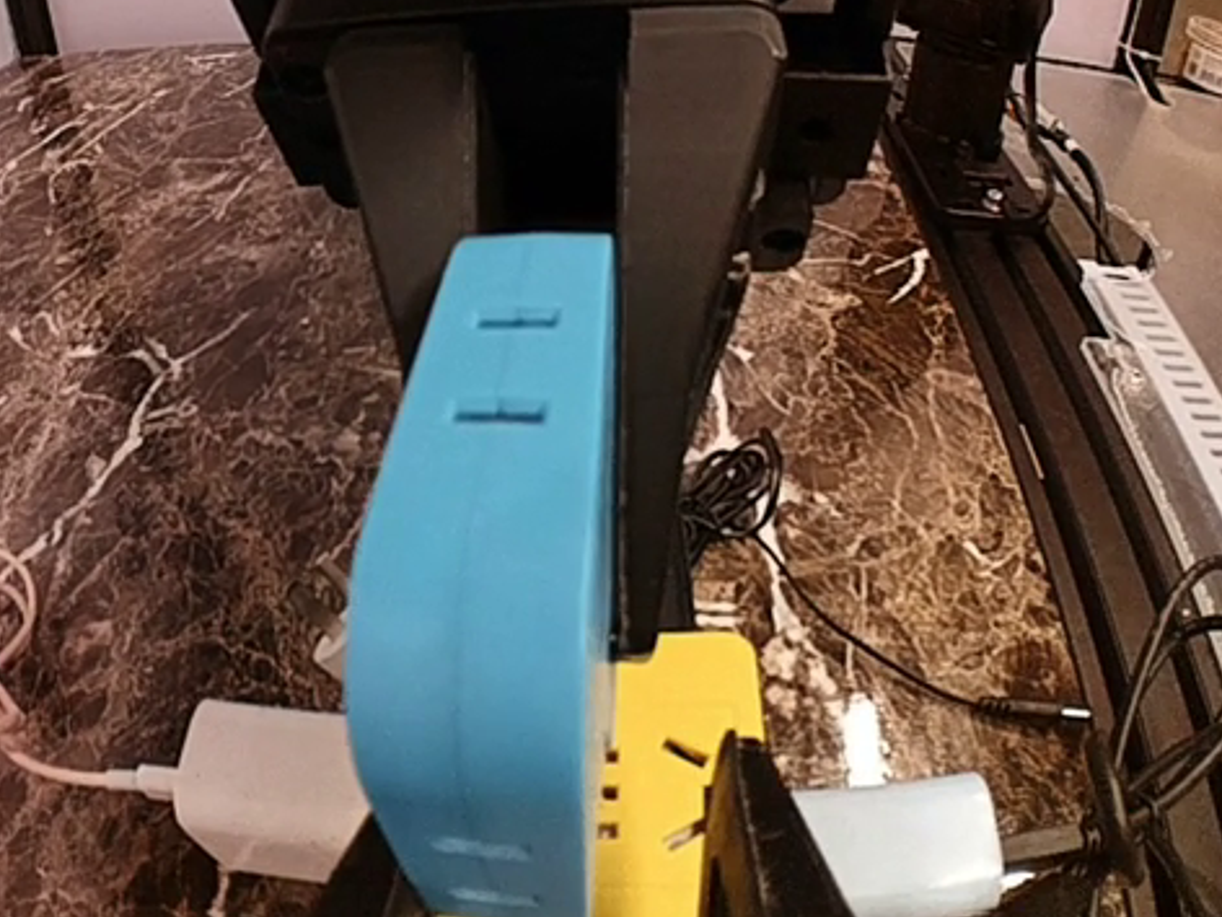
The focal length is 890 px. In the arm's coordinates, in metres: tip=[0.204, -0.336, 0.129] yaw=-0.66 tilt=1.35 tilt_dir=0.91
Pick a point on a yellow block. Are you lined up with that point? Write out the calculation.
Yellow block: pixel (692, 695)
Going straight down, the gripper lands at: (528, 806)
Offset right in the picture ≈ 0.027 m
Offset up in the picture ≈ 0.029 m
Picture right, in the arm's axes = (cos(yaw), sin(yaw)) = (cos(-0.66), sin(-0.66)) = (0.790, -0.613)
Picture up, in the arm's axes = (-sin(yaw), cos(yaw)) = (0.613, 0.790)
Move = offset right × picture right + offset up × picture up = 0.027 × (0.790, -0.613) + 0.029 × (0.613, 0.790) = (0.039, 0.006) m
Target = tip + move = (0.204, -0.336) + (0.039, 0.006) = (0.243, -0.330) m
Distance to move = √(0.039² + 0.006²) = 0.039 m
Lined up (within 0.02 m)? 0.039 ≥ 0.02, so no
